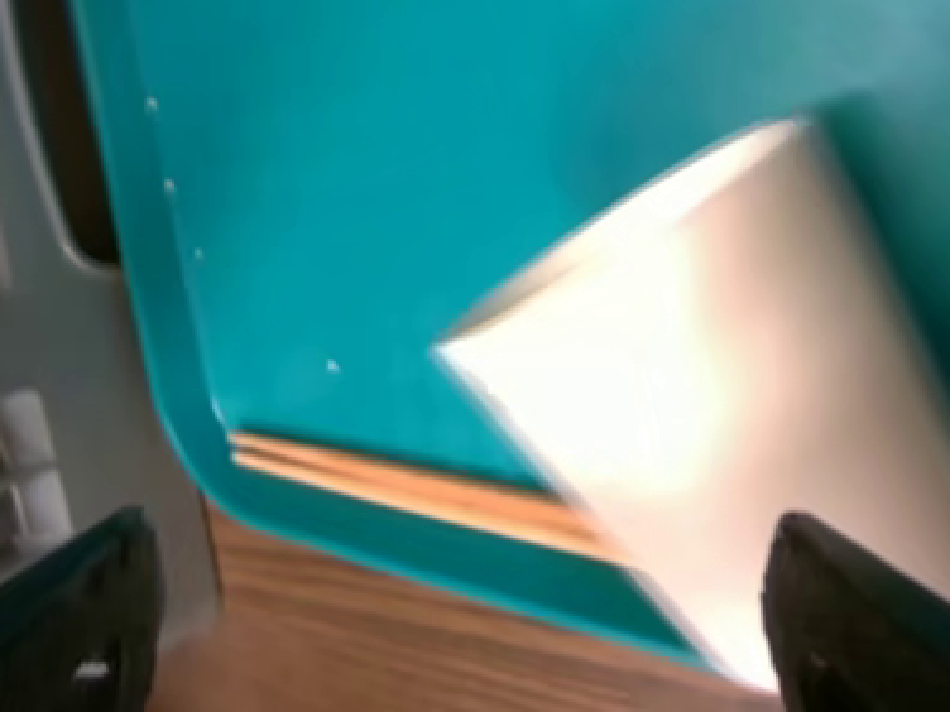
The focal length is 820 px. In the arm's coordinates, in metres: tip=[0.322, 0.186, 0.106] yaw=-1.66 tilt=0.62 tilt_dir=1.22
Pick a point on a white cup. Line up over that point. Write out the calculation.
White cup: pixel (696, 362)
Going straight down, the gripper lands at: (626, 405)
Error right in the image ≈ 0.009 m
Error up in the image ≈ 0.008 m
Image right, in the arm's axes = (cos(yaw), sin(yaw)) = (cos(-1.66), sin(-1.66)) = (-0.089, -0.996)
Image up, in the arm's axes = (-sin(yaw), cos(yaw)) = (0.996, -0.089)
Move = error right * image right + error up * image up = 0.009 * (-0.089, -0.996) + 0.008 * (0.996, -0.089) = (0.007, -0.010) m
Target = tip + move = (0.322, 0.186) + (0.007, -0.010) = (0.329, 0.176) m
Length of the move = sqrt(0.007^2 + (-0.010)^2) = 0.012 m
Lined up before the move (within 0.02 m)? 0.012 < 0.02, so yes
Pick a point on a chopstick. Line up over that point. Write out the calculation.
Chopstick: pixel (504, 511)
Going straight down, the gripper lands at: (626, 405)
Error right in the image ≈ -0.062 m
Error up in the image ≈ -0.079 m
Image right, in the arm's axes = (cos(yaw), sin(yaw)) = (cos(-1.66), sin(-1.66)) = (-0.089, -0.996)
Image up, in the arm's axes = (-sin(yaw), cos(yaw)) = (0.996, -0.089)
Move = error right * image right + error up * image up = -0.062 * (-0.089, -0.996) + (-0.079) * (0.996, -0.089) = (-0.073, 0.069) m
Target = tip + move = (0.322, 0.186) + (-0.073, 0.069) = (0.249, 0.255) m
Length of the move = sqrt((-0.073)^2 + 0.069^2) = 0.100 m
Lined up before the move (within 0.02 m)? 0.100 >= 0.02, so no
